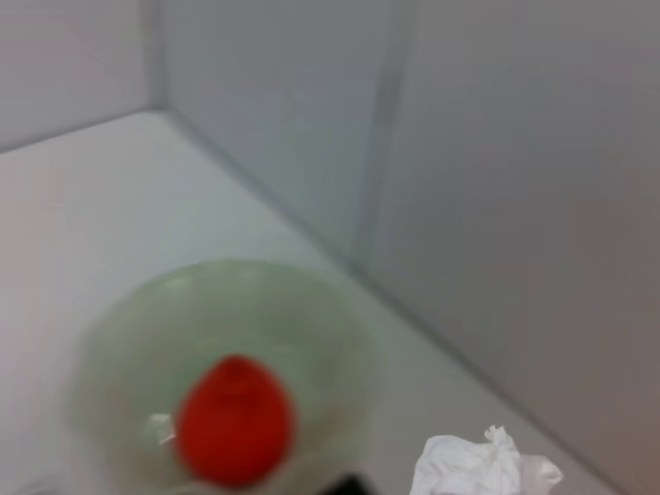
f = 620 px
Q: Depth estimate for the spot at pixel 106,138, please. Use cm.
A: The spot at pixel 106,138 sits about 76.1 centimeters away.
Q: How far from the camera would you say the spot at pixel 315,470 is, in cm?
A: I'd estimate 44.5 centimeters.
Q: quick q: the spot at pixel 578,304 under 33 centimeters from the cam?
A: no
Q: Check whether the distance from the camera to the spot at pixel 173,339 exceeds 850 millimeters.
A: no
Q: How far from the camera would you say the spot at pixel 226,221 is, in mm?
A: About 660 millimeters.
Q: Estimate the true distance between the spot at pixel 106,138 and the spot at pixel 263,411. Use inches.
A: roughly 18.7 inches
